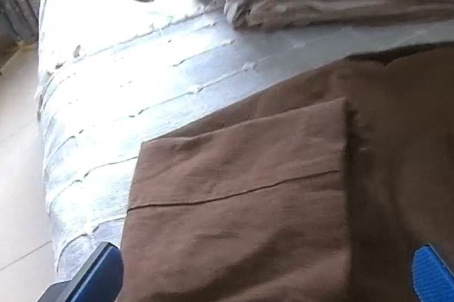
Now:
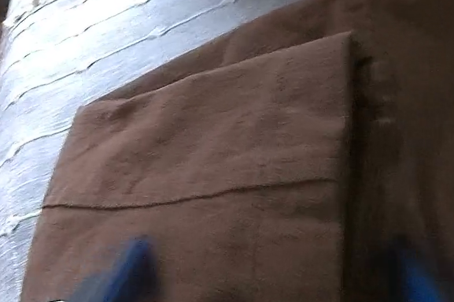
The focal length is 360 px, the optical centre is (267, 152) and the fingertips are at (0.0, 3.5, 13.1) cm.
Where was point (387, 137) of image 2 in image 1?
[366, 157]
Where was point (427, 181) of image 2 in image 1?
[392, 183]
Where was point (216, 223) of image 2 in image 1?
[276, 198]
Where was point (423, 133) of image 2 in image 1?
[389, 155]
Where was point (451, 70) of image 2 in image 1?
[409, 116]
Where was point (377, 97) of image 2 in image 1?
[359, 134]
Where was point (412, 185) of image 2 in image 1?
[382, 186]
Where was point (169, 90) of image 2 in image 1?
[227, 131]
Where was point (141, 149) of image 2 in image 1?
[213, 167]
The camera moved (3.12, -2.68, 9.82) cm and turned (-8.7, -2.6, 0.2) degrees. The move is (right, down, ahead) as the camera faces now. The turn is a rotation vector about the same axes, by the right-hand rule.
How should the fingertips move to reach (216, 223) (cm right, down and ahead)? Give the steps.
Same point in image 1: (276, 198)
Lens distortion: small
Corrected for the turn = (276, 198) rotated by (8.7, 2.6, -0.2) degrees = (292, 143)
Shift in y = 143 - 223 = -80 px
Pixels from centre = 143 - 152 = -9 px
Depth = (focal length × move down - pixels from centre × move ahead) / shift = (360 × (-2.68) - (-9) × 9.82) / (-80) = (-964.8 - (-88.38)) / (-80) = -876.42 / (-80) = 11.0 cm
Right of the camera = (x - centre x) × depth / focal length = (216 - 267) × 11.0 / 360 = -1.6 cm
Down from the camera = (y - centre y) × depth / focal length = (223 - 152) × 11.0 / 360 = 2.2 cm
Offset = (right, down, depth) - fingertips = (-1.6, 2.2, 11.0) - (0.0, 3.5, 13.1) = (-1.6, -1.3, -2.1) cm
Would closing now pinch that exact spot? maybe
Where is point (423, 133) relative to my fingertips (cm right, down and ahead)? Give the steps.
Same point in image 1: (389, 155)
Lens distortion: too large to triangulate
Estimated depth ≈ 16.1 cm
Right of the camera ≈ 7.5 cm
Down from the camera ≈ -0.9 cm
Offset = (right, down, depth) - fingertips = (7.5, -0.9, 16.1) - (0.0, 3.5, 13.1) = (7.5, -4.4, 3.0) cm
Would closing now pinch that exact spot? no
